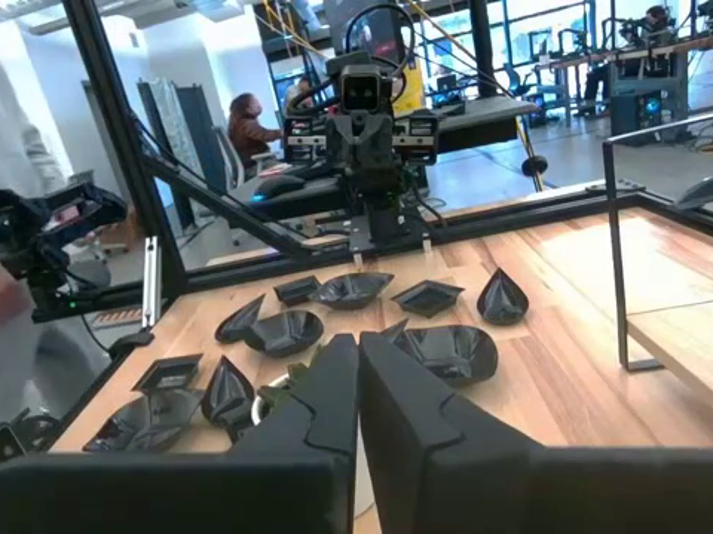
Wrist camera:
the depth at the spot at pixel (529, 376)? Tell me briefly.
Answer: The spot at pixel (529, 376) sits about 40.9cm away.
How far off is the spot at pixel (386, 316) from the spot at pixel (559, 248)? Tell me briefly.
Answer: Roughly 25.9cm.
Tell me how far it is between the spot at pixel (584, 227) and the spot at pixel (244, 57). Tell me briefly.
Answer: It's about 418.0cm.
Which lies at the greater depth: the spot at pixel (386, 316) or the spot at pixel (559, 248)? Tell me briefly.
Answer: The spot at pixel (559, 248) is the farther one.
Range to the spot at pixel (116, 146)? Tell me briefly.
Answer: 70.2cm, roughly.
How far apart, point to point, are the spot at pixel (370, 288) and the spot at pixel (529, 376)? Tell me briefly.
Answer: I'd say 23.9cm.
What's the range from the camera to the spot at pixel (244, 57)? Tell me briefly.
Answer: Its depth is about 423.1cm.
